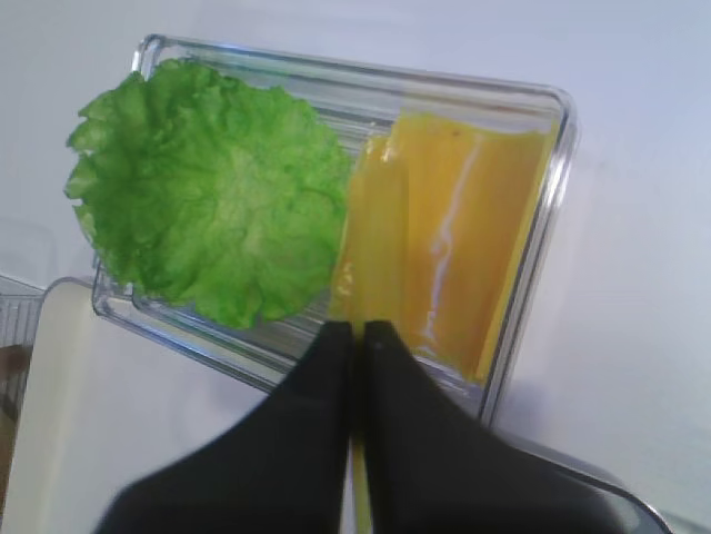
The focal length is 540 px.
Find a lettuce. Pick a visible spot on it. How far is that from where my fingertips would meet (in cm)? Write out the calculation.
Where the fingertips would meet: at (356, 361), depth ≈ 12.2 cm
Lettuce: at (208, 178), depth ≈ 27.2 cm
Ahead = object depth − fingertip depth = 27.2 − 12.2 = 15.0 cm
Right of the fingertips ≈ -7.5 cm
Down from the fingertips ≈ -6.1 cm
Distance = √(ahead² + right² + down²) = √(15.0² + (-7.5)² + (-6.1)²) = 17.8 cm
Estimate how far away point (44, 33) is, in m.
0.396
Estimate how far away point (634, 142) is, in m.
0.225
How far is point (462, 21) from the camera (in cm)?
25.9
